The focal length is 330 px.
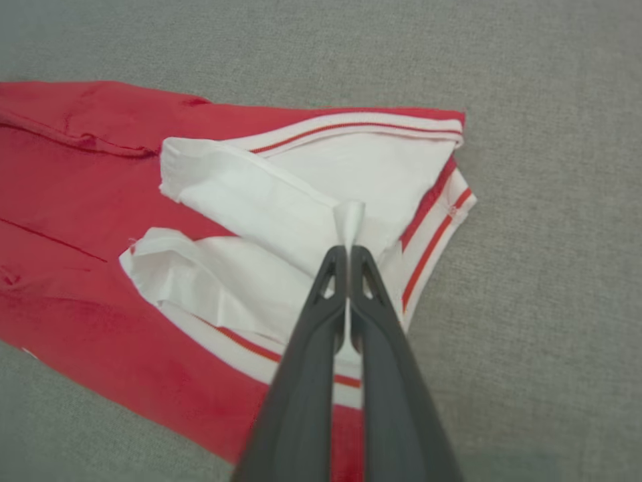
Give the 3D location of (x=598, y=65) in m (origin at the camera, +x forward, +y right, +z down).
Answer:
(0.176, 0.166, -0.106)

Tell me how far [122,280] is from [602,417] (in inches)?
9.29

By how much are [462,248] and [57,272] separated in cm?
21.7

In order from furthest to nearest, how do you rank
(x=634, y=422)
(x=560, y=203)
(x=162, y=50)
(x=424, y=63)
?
1. (x=162, y=50)
2. (x=424, y=63)
3. (x=560, y=203)
4. (x=634, y=422)

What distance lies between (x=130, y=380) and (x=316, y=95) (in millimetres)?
186

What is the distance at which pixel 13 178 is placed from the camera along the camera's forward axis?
0.228 meters

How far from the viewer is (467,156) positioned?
170mm

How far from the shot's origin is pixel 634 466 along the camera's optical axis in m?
0.118

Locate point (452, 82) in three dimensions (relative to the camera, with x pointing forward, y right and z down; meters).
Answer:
(0.189, 0.079, -0.096)

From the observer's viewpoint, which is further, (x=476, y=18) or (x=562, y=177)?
(x=476, y=18)

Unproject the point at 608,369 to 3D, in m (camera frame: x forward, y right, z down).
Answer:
(0.129, 0.125, 0.056)

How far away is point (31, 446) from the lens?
180mm

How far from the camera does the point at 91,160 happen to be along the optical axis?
219mm

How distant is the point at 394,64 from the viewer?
202 mm

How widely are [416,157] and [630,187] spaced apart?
11.3 centimetres

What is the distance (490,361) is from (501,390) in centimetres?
1.3

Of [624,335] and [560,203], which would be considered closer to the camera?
[624,335]

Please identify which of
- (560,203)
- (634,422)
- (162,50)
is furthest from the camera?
(162,50)

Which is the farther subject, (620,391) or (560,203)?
(560,203)

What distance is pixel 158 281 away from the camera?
0.510ft

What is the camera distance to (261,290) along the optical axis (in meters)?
0.152

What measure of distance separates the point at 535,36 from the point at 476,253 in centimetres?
15.4

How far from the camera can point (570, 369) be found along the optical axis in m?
0.132
